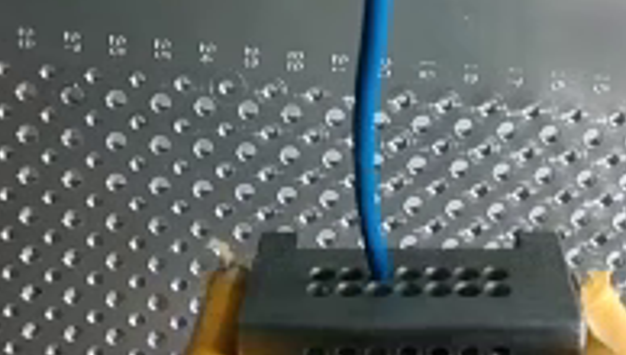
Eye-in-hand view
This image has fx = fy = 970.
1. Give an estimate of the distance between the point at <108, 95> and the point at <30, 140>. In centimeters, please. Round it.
Roughly 4 cm.
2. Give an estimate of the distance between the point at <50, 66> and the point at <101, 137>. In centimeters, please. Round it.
Roughly 4 cm.
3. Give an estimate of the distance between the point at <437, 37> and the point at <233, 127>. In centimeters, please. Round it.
Roughly 10 cm.
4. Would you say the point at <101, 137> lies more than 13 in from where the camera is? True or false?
True.
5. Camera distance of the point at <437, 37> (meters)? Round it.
That's 0.43 m.
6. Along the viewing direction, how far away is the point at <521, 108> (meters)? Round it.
Depth: 0.44 m.
